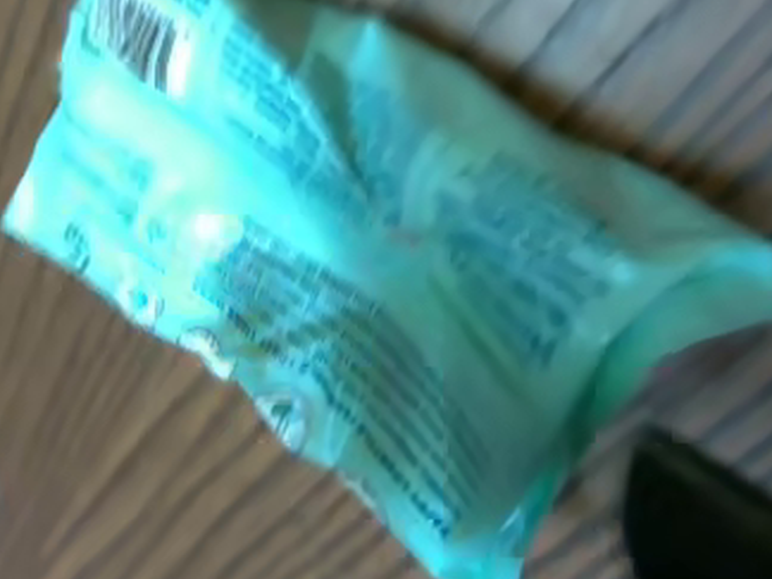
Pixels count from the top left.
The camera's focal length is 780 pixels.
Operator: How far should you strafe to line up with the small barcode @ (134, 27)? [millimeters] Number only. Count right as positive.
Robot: -24
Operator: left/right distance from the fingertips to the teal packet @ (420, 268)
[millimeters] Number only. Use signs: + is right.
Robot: 20
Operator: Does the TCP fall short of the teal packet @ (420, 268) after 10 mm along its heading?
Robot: yes
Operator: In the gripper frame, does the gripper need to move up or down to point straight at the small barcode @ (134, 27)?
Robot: up
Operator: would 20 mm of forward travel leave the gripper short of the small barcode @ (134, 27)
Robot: yes
